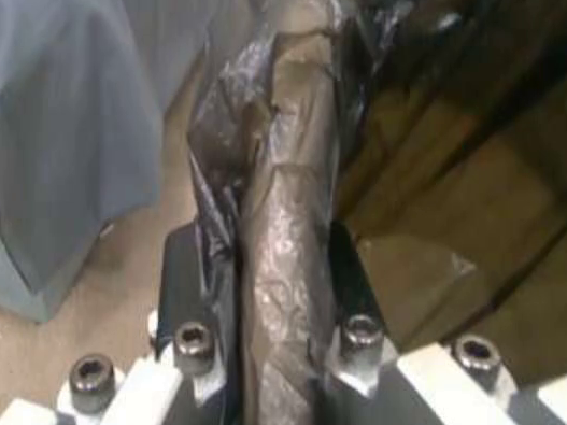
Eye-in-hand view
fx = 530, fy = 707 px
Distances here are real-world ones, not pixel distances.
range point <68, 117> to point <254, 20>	265 millimeters
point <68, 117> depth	368 millimeters
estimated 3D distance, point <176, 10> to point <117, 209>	180 millimeters
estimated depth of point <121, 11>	400 millimeters
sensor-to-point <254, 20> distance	148 millimeters
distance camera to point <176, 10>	537 millimeters
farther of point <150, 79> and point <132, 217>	point <132, 217>
